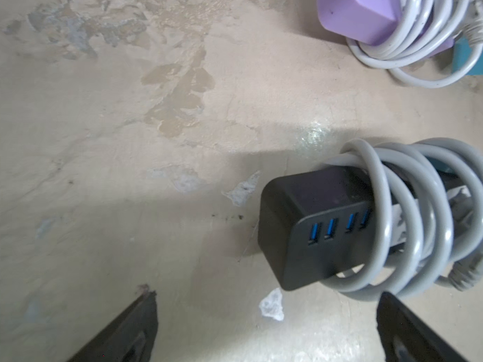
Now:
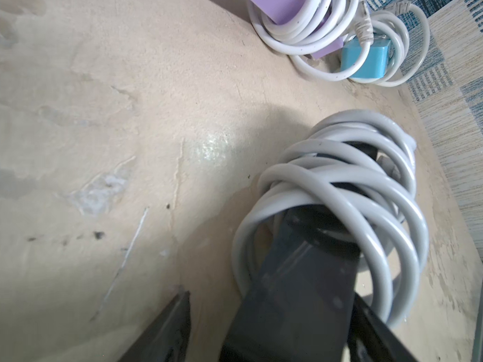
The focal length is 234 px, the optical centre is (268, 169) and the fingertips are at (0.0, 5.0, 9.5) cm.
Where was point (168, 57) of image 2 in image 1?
[279, 97]
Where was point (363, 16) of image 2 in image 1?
[474, 17]
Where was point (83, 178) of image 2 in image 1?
[233, 184]
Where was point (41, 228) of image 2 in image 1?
[217, 210]
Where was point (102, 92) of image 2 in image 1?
[241, 130]
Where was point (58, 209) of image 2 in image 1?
[223, 201]
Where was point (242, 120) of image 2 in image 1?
[332, 138]
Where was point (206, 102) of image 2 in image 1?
[304, 127]
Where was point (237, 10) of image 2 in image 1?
[334, 38]
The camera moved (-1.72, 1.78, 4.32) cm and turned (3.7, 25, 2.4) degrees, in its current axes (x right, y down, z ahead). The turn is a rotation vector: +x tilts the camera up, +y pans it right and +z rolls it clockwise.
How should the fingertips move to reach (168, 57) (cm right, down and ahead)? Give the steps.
Same point in image 1: (279, 97)
Lens distortion: small
With the camera's turn undone = (279, 97) rotated by (-3.7, -25, -2.4) degrees = (170, 110)
Parallax in y = 110 − 57 = 53 px
Pixels from centre = 110 − 169 = -59 px
Depth = (focal length × move down − pixels from centre × move ahead) / parallax = (234 × 1.78 − (-59) × 4.32) / 53 = (416.52 − (-254.88)) / 53 = 671.4 / 53 = 12.7 cm
Right of the camera ≈ -5.4 cm
Down from the camera ≈ -5.7 cm
Offset = (right, down, depth) − fingertips = (-5.4, -5.7, 12.7) − (0.0, 5.0, 9.5) = (-5.4, -10.7, 3.2) cm
Between the fingers? no
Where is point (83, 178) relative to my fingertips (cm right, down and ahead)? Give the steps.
Same point in image 1: (233, 184)
Lens distortion: small
With the camera's turn undone = (233, 184) rotated by (-3.7, -25, -2.4) degrees = (114, 208)
Parallax in x = 114 − 83 = 31 px
Pixels from centre = 114 − 268 = -154 px
Depth = (focal length × move right − pixels from centre × move ahead) / parallax = (234 × (-1.72) − (-154) × 4.32) / 31 = (-402.48 − (-665.28)) / 31 = 262.8 / 31 = 8.5 cm
Right of the camera = (x − centre x) × depth / focal length = (83 − 268) × 8.5 / 234 = -6.7 cm
Down from the camera = (y − centre y) × depth / focal length = (178 − 169) × 8.5 / 234 = 0.3 cm
Offset = (right, down, depth) − fingertips = (-6.7, 0.3, 8.5) − (0.0, 5.0, 9.5) = (-6.7, -4.7, -1.0) cm
Between the fingers? no
